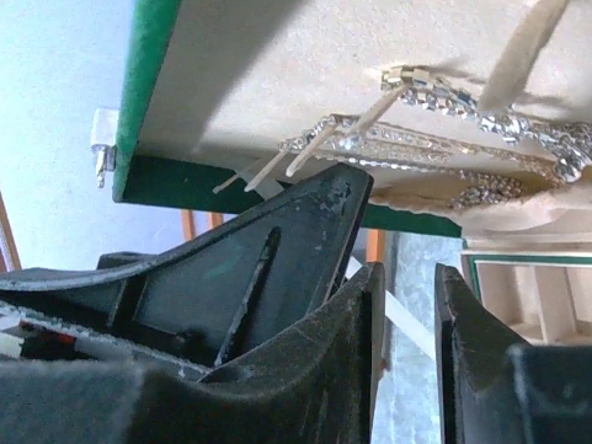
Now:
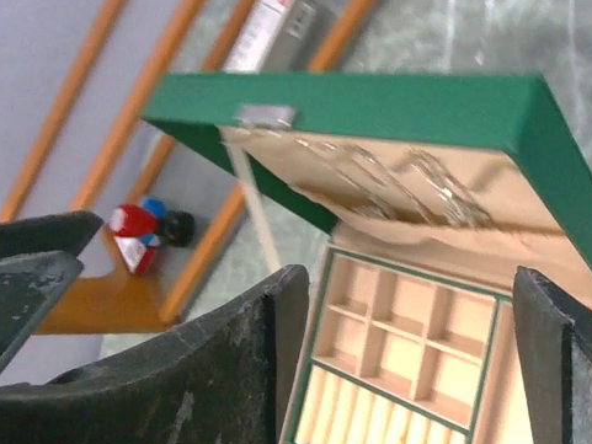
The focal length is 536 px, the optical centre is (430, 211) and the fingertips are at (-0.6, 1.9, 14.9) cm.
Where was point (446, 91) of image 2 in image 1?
out of view
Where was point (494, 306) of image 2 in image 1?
out of view
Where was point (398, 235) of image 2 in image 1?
[523, 218]
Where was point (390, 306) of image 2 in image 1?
[574, 312]
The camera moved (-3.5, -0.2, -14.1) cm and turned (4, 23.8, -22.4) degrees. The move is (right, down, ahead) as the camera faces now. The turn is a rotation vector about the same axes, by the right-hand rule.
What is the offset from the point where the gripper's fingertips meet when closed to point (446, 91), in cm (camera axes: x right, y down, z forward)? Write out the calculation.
Match in image 1: out of view, so can't triangulate
Depth ~ 18.1 cm
Right of the camera = (x - centre x) * depth / focal length = (446 - 430) * 18.1 / 536 = 0.5 cm
Down from the camera = (y - centre y) * depth / focal length = (91 - 211) * 18.1 / 536 = -4.1 cm
From the fingertips = (right, down, depth) - fingertips = (0.5, -4.1, 18.1) - (-0.6, 1.9, 14.9) = (1.1, -6.0, 3.2) cm
Between the fingers? no
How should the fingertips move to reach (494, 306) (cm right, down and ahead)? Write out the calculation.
Match in image 1: out of view, so can't triangulate
Depth ~ 33.5 cm
Right of the camera = (x - centre x) * depth / focal length = (494 - 430) * 33.5 / 536 = 4.0 cm
Down from the camera = (y - centre y) * depth / focal length = (306 - 211) * 33.5 / 536 = 5.9 cm
From the fingertips = (right, down, depth) - fingertips = (4.0, 5.9, 33.5) - (-0.6, 1.9, 14.9) = (4.6, 4.0, 18.6) cm
Between the fingers? no
